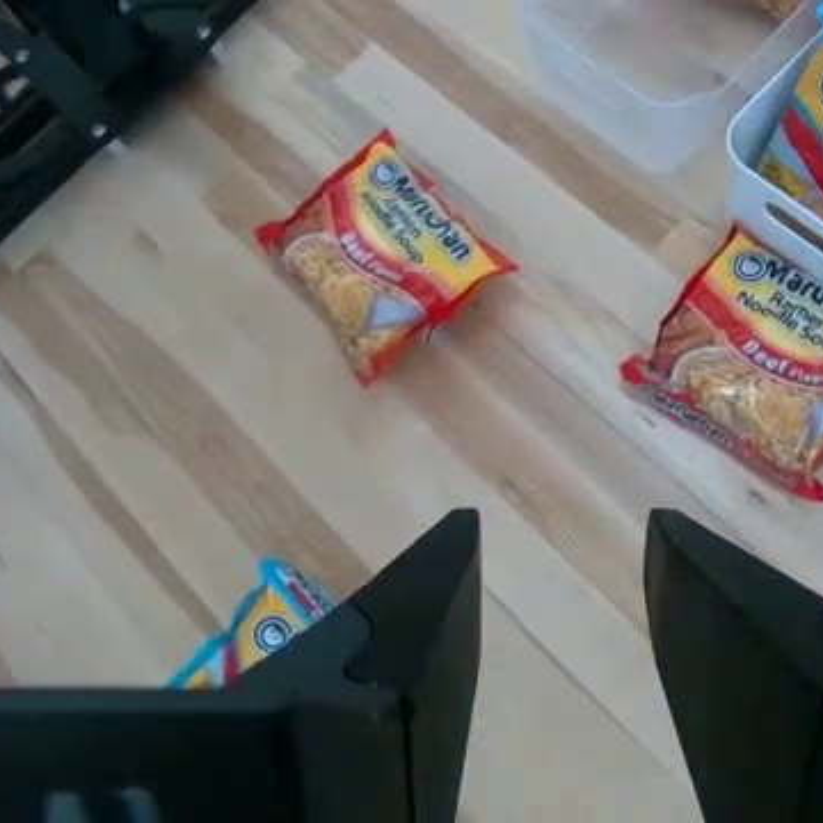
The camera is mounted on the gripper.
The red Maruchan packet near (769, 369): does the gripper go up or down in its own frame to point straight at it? down
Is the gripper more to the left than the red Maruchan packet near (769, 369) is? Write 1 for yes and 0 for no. 1
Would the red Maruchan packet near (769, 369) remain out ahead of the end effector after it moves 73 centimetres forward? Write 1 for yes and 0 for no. 0
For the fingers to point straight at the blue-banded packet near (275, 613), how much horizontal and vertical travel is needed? 13.1 centimetres left and 18.4 centimetres down
